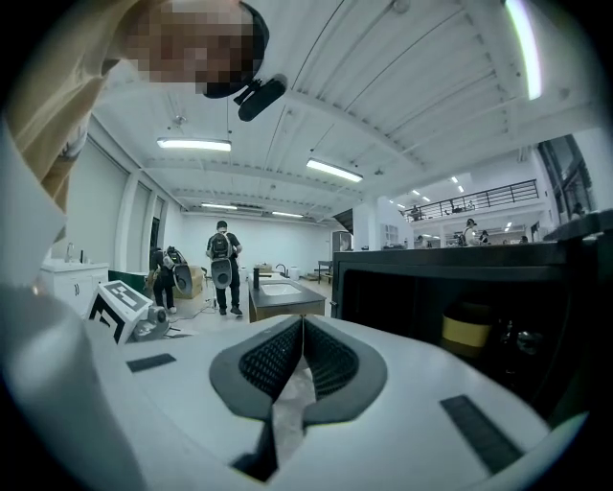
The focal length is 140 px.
In camera coordinates, the spot at <301, 264> has a depth of 5.19 meters.
In camera coordinates, the spot at <257, 150> has a depth of 2.28 meters.
The spot at <191, 307> and the spot at <253, 187> differ in depth, and the closer of them is the spot at <191, 307>.
